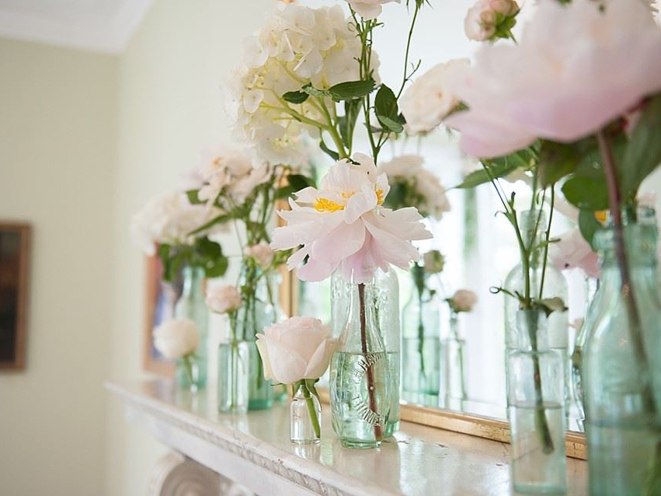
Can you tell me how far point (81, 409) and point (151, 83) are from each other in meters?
1.66

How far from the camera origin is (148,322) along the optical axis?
8.95ft

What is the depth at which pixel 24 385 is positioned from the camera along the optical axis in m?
3.24

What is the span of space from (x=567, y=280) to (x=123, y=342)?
2.55m

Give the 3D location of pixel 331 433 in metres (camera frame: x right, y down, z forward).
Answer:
(0.00, 0.29, 1.02)

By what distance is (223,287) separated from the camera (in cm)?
127

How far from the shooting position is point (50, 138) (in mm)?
3440

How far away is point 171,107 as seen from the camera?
8.73ft

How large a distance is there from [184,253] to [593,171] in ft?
4.04

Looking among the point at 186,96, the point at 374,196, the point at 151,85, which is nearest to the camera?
the point at 374,196

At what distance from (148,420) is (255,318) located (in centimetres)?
53

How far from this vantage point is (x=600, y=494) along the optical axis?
55 centimetres

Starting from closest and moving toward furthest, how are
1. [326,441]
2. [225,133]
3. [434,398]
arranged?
[326,441]
[434,398]
[225,133]

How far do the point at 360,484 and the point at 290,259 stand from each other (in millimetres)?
292

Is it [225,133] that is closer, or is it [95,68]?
[225,133]

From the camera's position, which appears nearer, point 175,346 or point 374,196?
point 374,196

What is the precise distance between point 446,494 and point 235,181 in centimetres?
81

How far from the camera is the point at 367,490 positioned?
0.70 meters

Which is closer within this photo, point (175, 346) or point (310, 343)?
point (310, 343)

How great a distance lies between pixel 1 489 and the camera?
314 cm

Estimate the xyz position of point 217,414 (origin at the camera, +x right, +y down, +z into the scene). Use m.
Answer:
(-0.22, 0.32, 1.26)

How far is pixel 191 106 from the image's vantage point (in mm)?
2425

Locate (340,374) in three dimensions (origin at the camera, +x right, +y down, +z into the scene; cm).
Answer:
(1, 17, 89)
